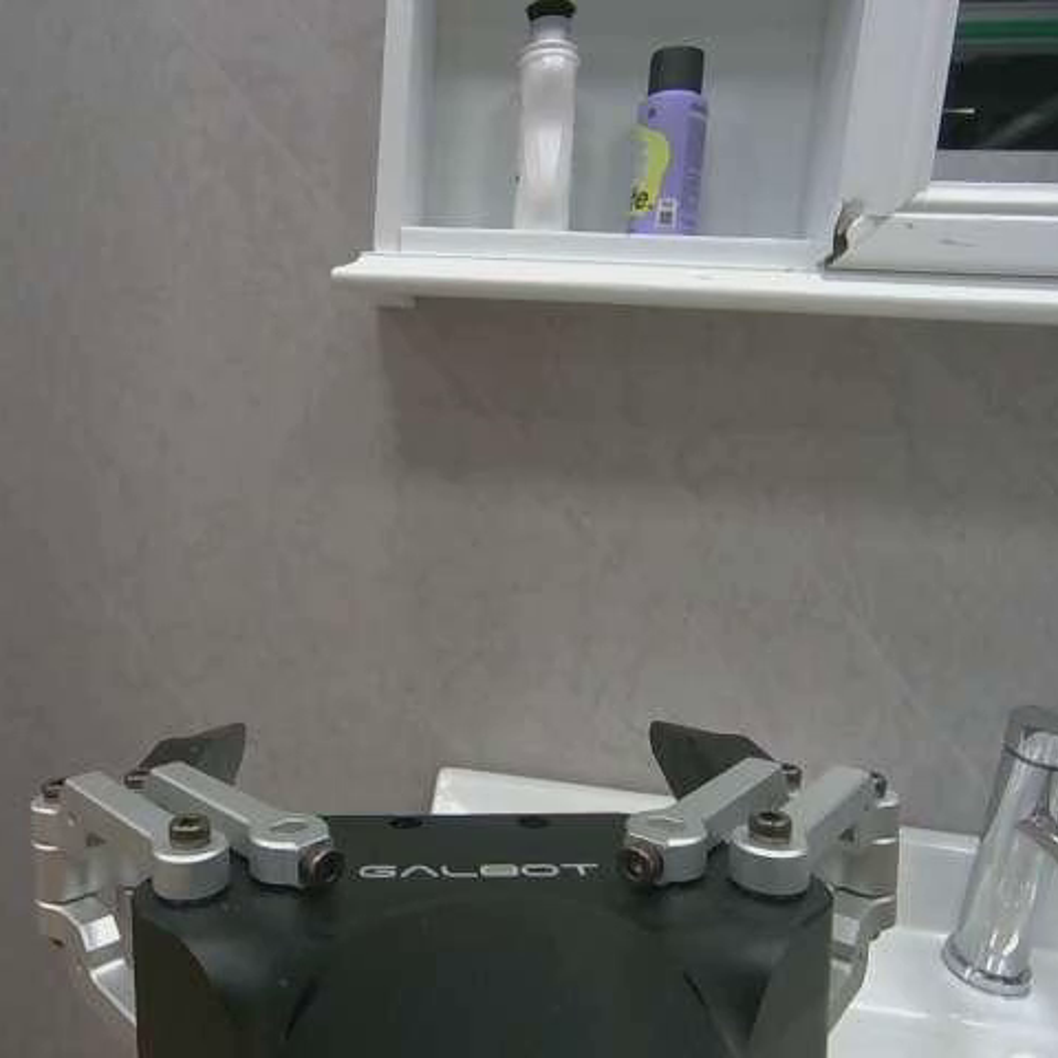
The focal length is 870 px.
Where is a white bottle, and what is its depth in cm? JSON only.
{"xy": [549, 56], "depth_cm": 54.7}
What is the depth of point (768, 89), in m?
0.587
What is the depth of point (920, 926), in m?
0.614
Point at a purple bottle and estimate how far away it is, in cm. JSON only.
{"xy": [673, 115], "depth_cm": 54.3}
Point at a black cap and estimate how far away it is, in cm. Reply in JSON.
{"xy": [677, 67], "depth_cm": 54.0}
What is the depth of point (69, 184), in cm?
68.4
